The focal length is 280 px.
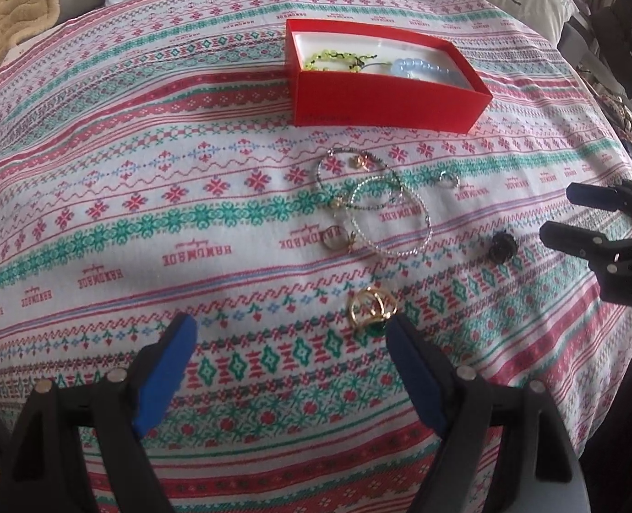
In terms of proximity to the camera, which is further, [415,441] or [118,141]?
[118,141]

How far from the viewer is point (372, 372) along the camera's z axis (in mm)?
148

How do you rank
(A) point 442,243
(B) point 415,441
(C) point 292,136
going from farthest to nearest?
1. (C) point 292,136
2. (A) point 442,243
3. (B) point 415,441

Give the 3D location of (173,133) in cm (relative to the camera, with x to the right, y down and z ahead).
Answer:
(-10.8, -9.5, 18.2)

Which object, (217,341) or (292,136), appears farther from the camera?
(292,136)

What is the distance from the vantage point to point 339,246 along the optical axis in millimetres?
179

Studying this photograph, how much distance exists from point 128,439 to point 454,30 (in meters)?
0.586

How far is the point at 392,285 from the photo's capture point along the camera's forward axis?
0.173 meters

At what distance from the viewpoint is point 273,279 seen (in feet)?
0.523

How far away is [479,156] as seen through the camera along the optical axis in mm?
227

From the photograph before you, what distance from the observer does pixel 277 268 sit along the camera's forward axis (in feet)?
0.535

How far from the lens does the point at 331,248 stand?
0.584 ft

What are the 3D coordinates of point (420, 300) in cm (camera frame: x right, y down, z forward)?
(6.7, 2.8, 16.9)

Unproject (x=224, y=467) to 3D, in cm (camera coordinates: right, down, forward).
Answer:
(-4.5, 11.3, 11.2)

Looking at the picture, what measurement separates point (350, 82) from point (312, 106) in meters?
0.036

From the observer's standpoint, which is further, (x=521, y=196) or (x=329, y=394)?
(x=521, y=196)

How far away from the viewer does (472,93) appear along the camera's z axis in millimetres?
187

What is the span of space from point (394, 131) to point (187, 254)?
197 mm

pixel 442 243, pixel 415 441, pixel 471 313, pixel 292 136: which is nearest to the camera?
pixel 415 441

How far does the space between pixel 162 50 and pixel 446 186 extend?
32.3 centimetres

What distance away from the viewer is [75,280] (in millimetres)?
137

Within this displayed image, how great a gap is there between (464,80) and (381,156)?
0.136 m

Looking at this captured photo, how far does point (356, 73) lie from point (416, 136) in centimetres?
8.8
